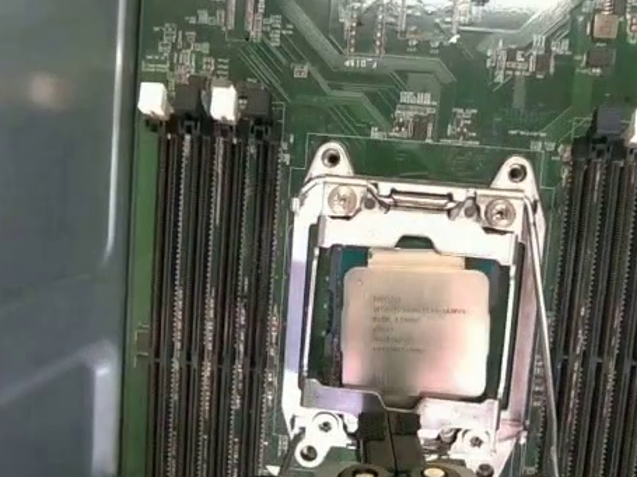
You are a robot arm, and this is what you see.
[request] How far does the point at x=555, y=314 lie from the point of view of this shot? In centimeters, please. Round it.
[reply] It's roughly 16 centimeters from the lens.
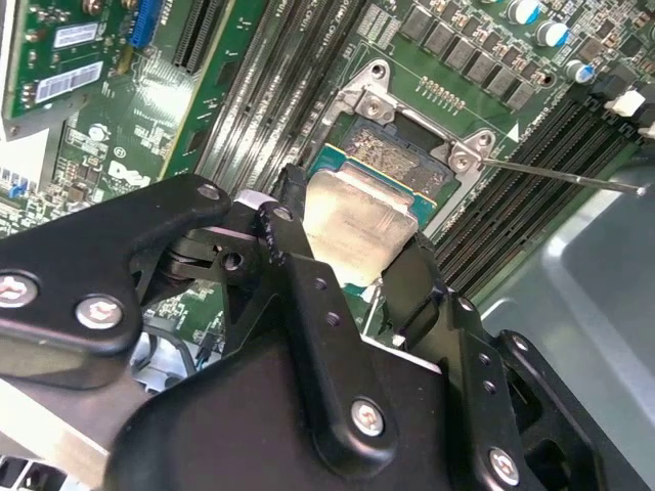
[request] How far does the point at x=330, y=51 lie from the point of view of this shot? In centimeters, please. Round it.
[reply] It's roughly 16 centimeters from the lens.
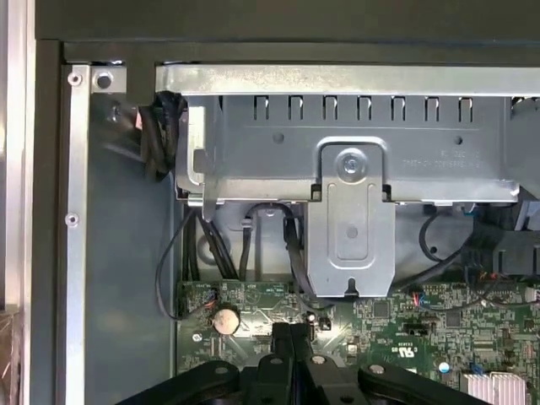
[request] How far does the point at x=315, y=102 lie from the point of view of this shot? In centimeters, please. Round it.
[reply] It's roughly 18 centimeters from the lens.
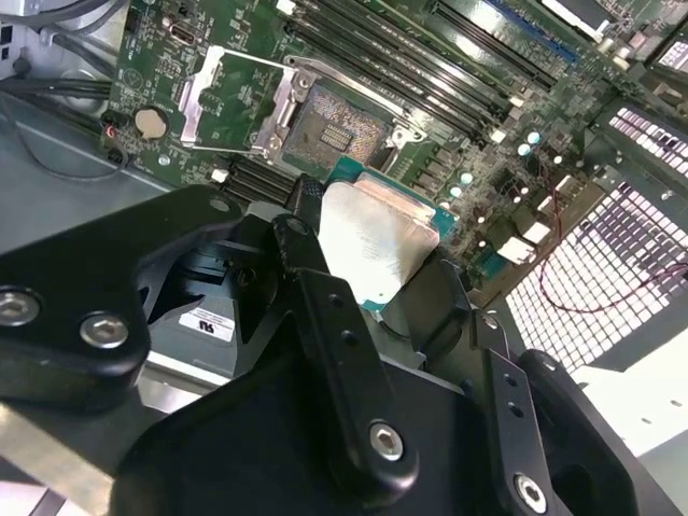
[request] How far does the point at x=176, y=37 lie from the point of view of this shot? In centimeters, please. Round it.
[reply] It's roughly 24 centimeters from the lens.
